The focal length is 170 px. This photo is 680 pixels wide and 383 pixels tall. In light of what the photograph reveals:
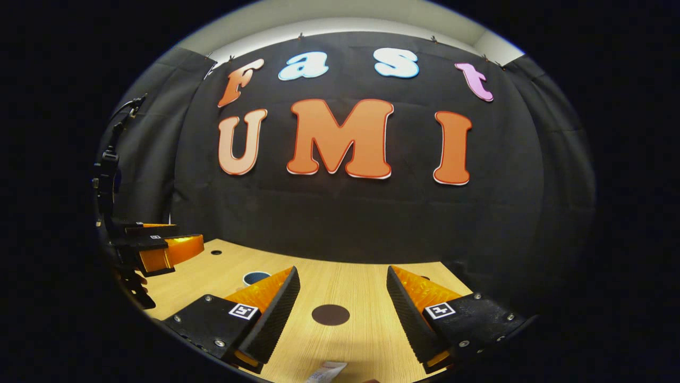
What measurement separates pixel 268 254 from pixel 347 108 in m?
0.75

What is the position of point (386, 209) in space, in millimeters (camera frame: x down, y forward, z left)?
(51, 576, -155)

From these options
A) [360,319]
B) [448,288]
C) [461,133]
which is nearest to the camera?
[360,319]

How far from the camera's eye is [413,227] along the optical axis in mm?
573

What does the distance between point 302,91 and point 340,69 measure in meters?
0.20

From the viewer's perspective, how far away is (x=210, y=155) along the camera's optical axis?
2.194 feet

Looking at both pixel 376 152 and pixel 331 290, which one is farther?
pixel 376 152

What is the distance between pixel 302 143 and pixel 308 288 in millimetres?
559

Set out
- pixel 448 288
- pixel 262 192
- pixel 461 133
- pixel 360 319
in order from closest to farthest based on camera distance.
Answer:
1. pixel 360 319
2. pixel 448 288
3. pixel 461 133
4. pixel 262 192

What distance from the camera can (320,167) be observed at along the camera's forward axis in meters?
0.59

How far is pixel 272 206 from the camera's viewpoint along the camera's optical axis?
2.135ft

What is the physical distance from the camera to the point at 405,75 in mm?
484

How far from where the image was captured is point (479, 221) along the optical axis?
50.8 cm

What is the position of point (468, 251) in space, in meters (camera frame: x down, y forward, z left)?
(0.263, 0.541, -0.538)

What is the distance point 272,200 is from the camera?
2.121 ft

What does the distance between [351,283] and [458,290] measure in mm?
364

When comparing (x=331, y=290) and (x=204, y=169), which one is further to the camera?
(x=204, y=169)

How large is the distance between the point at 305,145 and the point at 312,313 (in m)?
0.60

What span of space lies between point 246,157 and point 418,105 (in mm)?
733

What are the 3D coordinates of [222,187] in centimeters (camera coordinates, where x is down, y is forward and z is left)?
(-5.2, 68.2, 58.6)

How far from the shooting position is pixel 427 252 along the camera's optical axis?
58.6cm

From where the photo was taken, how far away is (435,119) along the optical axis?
1.591ft
